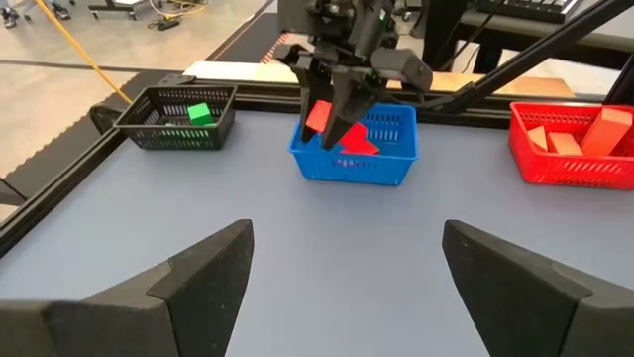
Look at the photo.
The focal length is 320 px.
> how far the surface at (369, 342) from the surface at (165, 82)
Use a full sentence.
The surface at (165, 82) lies at a distance from the surface at (369, 342) of about 56.3 cm.
> Judge whether the surface at (165, 82) lies more than 30 cm away from the camera.
Yes.
> Could you estimate how far the surface at (143, 252) is from the camera? Use a full sentence.
The picture puts the surface at (143, 252) at a depth of 35.4 cm.
> Tell me if the surface at (205, 80) is beyond 26 cm from the camera.
Yes.
> Answer this for the image: the surface at (146, 110) closer to the camera than the surface at (209, 29)?
Yes.
